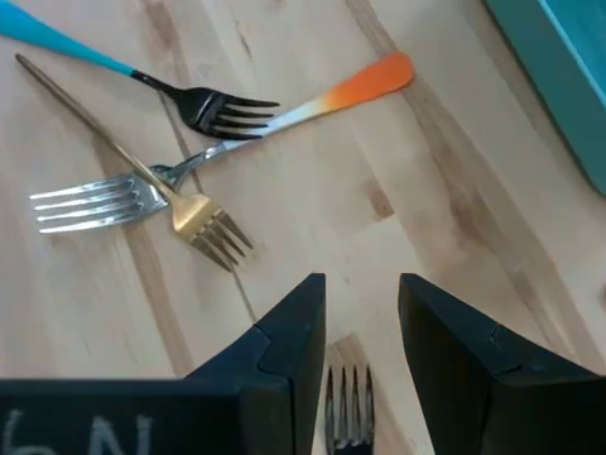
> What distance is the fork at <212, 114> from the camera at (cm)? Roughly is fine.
Roughly 22 cm
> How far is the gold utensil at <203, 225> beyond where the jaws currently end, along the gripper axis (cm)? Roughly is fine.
Roughly 10 cm
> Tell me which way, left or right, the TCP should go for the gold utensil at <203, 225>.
Left
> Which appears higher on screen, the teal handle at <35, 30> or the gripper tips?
The teal handle at <35, 30>
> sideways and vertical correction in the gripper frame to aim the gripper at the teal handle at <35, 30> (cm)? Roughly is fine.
Left 18 cm, then up 8 cm
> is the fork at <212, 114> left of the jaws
Yes
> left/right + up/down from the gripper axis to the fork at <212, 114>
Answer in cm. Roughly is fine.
Left 8 cm, then up 3 cm
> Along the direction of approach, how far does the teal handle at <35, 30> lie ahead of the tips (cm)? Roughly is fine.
Roughly 17 cm
